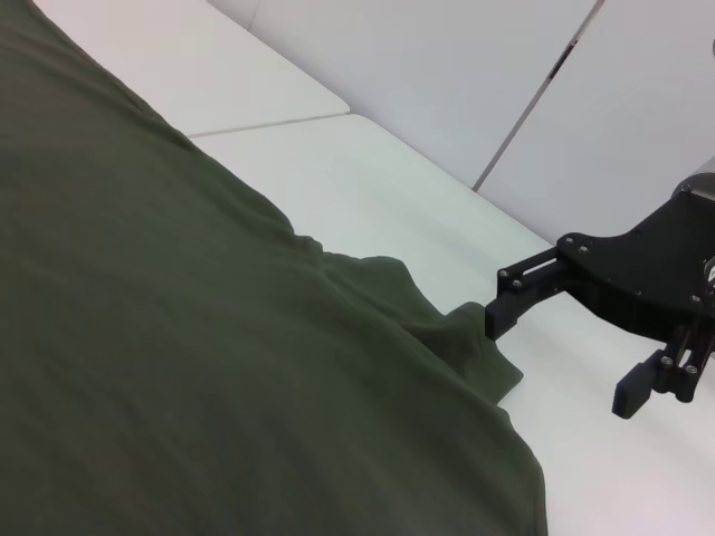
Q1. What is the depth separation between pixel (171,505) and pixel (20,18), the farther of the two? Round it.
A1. 29 cm.

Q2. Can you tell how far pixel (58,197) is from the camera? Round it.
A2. 42 cm.

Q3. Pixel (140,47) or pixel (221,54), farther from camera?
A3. Pixel (221,54).

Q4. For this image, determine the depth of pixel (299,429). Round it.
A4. 36 cm.

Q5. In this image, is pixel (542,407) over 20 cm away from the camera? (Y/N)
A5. Y.

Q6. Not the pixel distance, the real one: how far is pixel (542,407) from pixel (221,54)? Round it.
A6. 53 cm.

